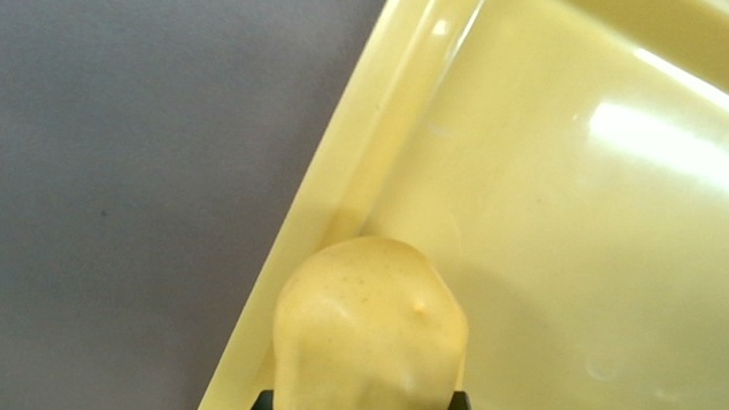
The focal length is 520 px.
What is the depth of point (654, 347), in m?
0.206
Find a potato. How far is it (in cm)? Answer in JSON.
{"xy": [369, 327], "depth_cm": 13.7}
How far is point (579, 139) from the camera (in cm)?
19.1
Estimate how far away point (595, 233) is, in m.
0.198
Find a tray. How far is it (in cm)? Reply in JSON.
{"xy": [577, 110], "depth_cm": 18.8}
